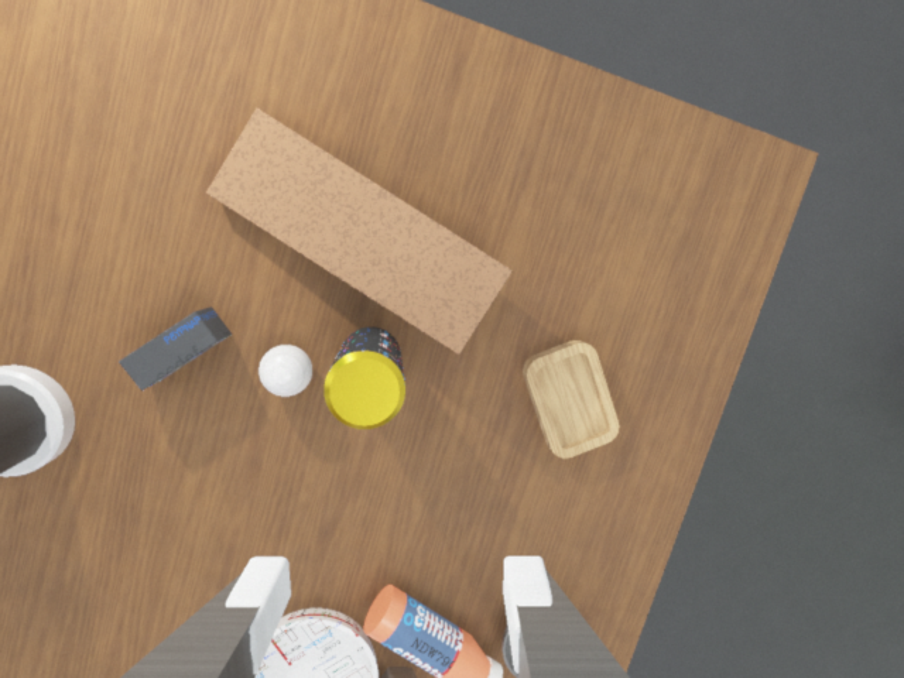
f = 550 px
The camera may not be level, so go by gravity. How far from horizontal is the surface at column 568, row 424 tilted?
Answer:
0 degrees
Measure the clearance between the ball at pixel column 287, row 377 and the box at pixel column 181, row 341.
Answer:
0.034 metres
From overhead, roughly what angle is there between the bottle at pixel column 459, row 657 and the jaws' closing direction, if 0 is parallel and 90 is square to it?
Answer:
38 degrees
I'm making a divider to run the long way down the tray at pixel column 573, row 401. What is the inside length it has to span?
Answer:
0.082 metres
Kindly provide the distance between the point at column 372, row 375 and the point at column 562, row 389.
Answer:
0.215 metres
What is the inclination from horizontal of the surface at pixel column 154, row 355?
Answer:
0 degrees
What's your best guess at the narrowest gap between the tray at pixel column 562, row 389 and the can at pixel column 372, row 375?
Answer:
0.112 metres
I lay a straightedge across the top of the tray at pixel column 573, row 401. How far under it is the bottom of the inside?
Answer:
0.008 metres
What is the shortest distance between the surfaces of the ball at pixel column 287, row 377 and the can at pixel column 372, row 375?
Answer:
0.023 metres
